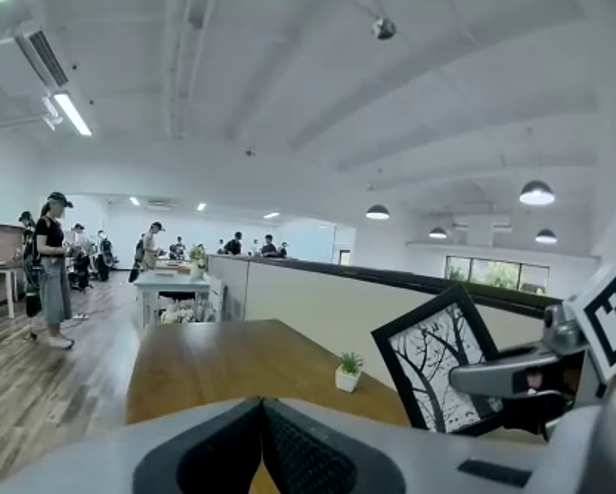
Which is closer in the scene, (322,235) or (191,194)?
(191,194)

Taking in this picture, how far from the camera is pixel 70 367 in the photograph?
39.19 inches

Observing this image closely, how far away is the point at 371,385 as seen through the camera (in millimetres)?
500

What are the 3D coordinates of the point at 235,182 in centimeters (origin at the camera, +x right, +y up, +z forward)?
(-148.2, 141.1, 458.0)

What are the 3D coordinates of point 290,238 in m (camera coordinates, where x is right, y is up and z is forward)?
(-0.422, 0.204, 5.477)

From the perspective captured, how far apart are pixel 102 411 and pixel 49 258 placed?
62.70 inches

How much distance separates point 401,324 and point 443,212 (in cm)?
733.8

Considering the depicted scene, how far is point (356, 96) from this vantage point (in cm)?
344.8

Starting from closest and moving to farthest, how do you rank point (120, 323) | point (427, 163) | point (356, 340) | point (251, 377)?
1. point (251, 377)
2. point (356, 340)
3. point (120, 323)
4. point (427, 163)

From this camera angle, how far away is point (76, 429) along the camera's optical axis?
1.740 ft

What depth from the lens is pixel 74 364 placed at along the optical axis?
105.6 cm

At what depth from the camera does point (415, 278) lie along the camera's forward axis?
53.7 centimetres

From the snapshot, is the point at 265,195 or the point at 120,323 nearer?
the point at 120,323

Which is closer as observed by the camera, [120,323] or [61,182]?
[120,323]

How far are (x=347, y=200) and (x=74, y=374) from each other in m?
6.01

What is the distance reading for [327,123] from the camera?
4097mm

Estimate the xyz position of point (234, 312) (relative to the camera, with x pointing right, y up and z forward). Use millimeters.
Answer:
(-566, -507, 1607)

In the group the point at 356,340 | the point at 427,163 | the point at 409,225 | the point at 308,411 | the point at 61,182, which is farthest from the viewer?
the point at 409,225

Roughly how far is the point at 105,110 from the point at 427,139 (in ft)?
18.70

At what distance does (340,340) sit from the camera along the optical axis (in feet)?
2.22

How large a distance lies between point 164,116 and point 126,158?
1.24 meters

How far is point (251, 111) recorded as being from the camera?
3.64 m

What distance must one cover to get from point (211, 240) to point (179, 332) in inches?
202.25
